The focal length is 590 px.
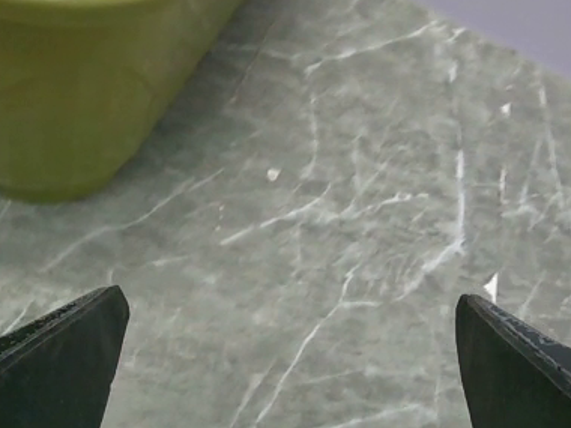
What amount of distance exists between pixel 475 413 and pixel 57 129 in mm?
231

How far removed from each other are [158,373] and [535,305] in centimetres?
27.3

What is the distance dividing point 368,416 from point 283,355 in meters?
0.062

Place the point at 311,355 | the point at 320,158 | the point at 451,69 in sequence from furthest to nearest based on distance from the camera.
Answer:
the point at 451,69 → the point at 320,158 → the point at 311,355

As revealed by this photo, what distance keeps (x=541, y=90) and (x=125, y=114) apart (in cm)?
43.2

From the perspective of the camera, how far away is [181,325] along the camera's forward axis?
0.333m

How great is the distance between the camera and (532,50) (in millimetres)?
588

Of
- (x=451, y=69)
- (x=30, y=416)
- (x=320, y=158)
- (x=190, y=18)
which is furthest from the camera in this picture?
(x=451, y=69)

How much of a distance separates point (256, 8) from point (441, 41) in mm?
182

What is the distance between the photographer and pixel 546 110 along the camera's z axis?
551 mm

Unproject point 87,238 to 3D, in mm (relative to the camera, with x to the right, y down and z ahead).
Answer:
(-114, 14, 344)

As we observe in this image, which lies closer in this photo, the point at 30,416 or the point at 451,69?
the point at 30,416

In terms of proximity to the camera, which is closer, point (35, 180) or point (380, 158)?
point (35, 180)

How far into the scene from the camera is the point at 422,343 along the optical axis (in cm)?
37.5

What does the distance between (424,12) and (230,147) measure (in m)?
0.281

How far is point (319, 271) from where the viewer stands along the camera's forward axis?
1.247 ft

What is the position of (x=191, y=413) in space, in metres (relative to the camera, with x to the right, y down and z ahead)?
(-0.049, 0.105, 0.309)

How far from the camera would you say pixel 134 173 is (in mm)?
377

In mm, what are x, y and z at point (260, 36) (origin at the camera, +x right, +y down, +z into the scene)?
(-19, -143, 480)

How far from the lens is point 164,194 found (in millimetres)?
375

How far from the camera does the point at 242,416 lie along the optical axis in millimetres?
316

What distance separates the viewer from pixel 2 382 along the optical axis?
92 mm

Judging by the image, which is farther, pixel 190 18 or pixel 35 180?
pixel 35 180
